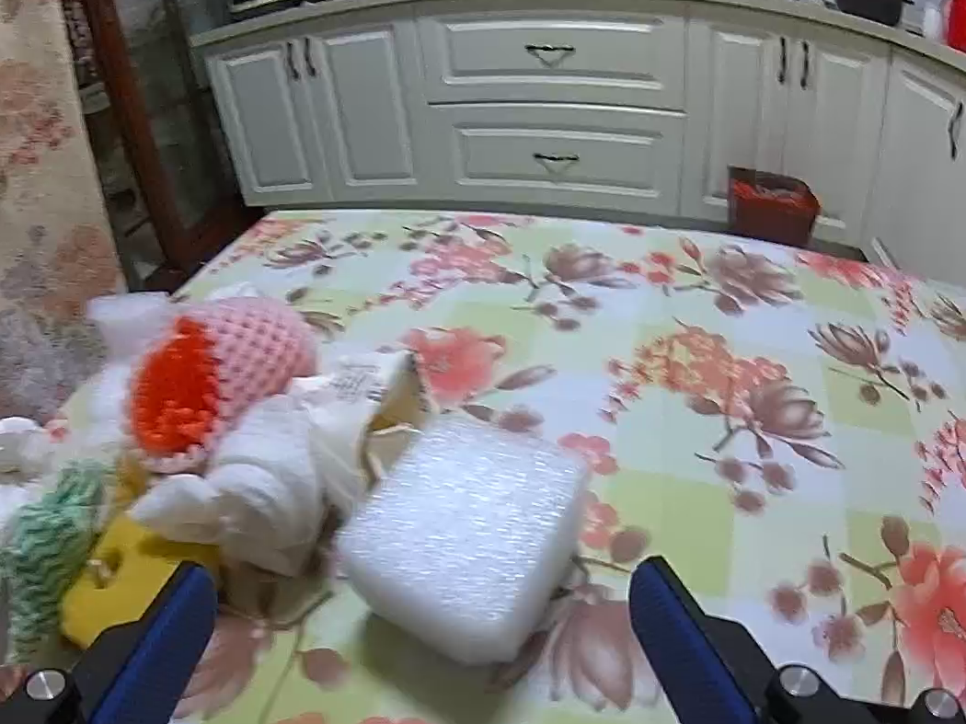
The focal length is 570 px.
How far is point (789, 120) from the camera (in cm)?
113.4
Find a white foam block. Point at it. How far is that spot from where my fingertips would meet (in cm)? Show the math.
Where the fingertips would meet: at (426, 572), depth ~ 12.9 cm
White foam block: at (458, 551), depth ~ 16.6 cm
Ahead = object depth - fingertip depth = 16.6 - 12.9 = 3.7 cm
Right of the fingertips ~ 1.0 cm
Down from the fingertips ~ 0.4 cm
Distance = sqrt(ahead**2 + right**2 + down**2) = sqrt(3.7**2 + 1.0**2 + 0.4**2) = 3.9 cm
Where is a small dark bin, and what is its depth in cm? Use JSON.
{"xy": [775, 207], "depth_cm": 114.0}
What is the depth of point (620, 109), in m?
1.315
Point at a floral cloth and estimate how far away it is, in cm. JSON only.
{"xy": [877, 468], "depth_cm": 21.2}
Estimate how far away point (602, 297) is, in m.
0.339
